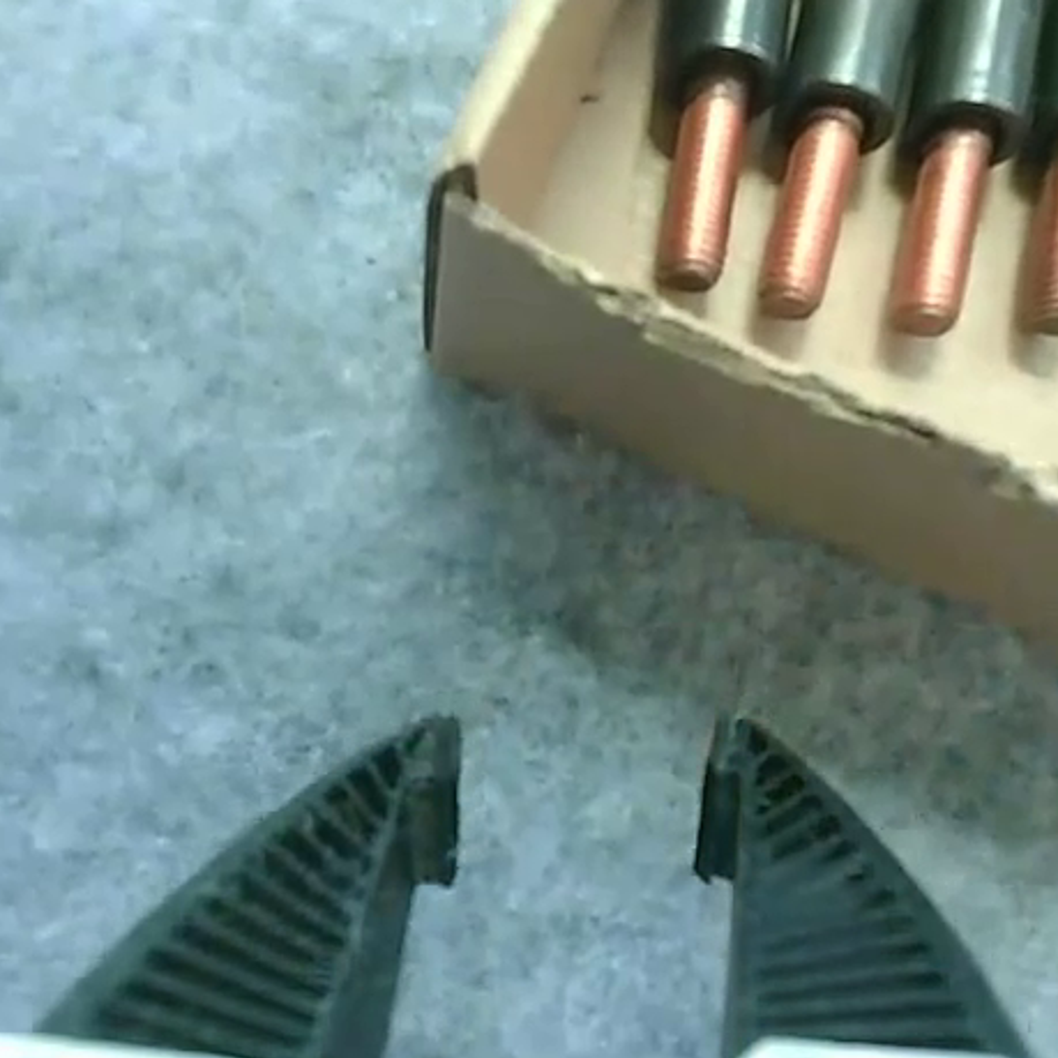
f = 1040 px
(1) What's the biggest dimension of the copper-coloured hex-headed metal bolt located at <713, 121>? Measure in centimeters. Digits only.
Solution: 3.2
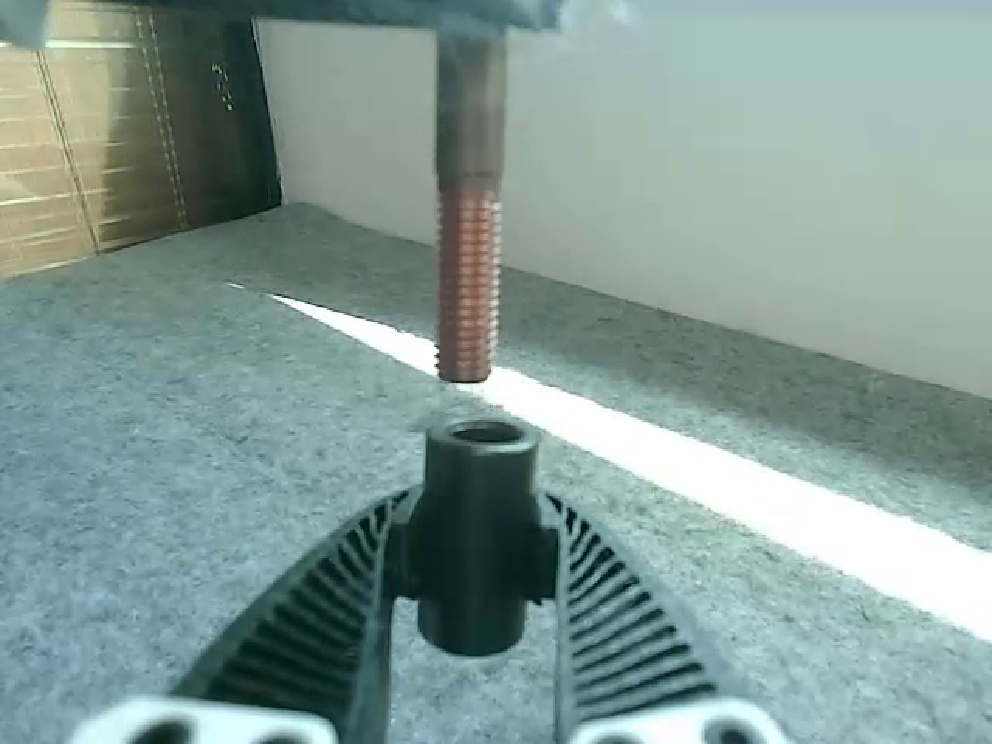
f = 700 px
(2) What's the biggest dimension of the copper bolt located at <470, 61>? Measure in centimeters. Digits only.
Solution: 4.5
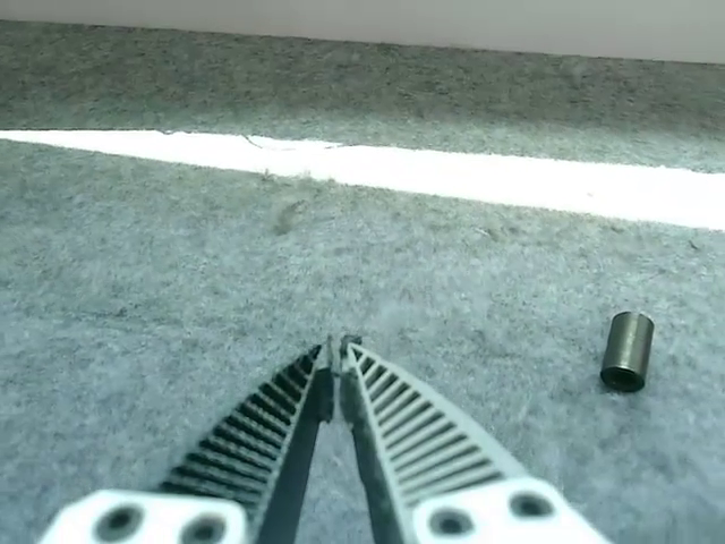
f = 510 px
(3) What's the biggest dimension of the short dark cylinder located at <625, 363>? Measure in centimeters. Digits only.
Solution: 3.7
